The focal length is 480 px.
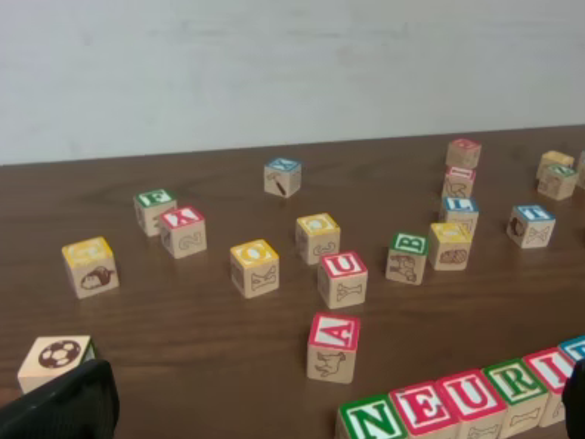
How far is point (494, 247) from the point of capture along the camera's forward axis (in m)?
0.442

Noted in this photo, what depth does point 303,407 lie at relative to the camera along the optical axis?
0.291 m

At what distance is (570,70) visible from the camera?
0.700m

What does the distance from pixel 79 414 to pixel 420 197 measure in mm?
476

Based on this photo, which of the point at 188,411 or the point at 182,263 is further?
the point at 182,263

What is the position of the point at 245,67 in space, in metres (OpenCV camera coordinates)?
(-0.055, -0.182, 0.582)

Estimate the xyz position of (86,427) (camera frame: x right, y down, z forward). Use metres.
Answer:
(-0.038, 0.038, 0.092)

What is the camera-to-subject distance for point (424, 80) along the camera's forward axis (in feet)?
2.126

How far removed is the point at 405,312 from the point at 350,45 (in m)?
0.375

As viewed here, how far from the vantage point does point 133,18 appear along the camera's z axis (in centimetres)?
52.9

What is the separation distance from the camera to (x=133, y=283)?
39.3cm

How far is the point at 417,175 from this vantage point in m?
0.575

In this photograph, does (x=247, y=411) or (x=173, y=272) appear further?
(x=173, y=272)

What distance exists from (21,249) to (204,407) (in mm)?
244

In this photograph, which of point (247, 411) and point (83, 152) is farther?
point (83, 152)

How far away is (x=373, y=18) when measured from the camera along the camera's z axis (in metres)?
0.589

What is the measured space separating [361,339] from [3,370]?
0.231 meters

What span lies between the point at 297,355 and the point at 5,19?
44.7 cm

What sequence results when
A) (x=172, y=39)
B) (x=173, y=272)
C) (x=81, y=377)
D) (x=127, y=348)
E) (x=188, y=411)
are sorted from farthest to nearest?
(x=172, y=39) > (x=173, y=272) > (x=127, y=348) > (x=188, y=411) > (x=81, y=377)

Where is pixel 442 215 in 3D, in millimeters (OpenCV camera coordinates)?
(144, -4, 449)

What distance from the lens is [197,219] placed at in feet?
1.368

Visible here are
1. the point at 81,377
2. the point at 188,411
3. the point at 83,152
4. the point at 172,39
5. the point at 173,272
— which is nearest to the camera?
the point at 81,377

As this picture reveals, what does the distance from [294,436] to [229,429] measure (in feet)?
0.123
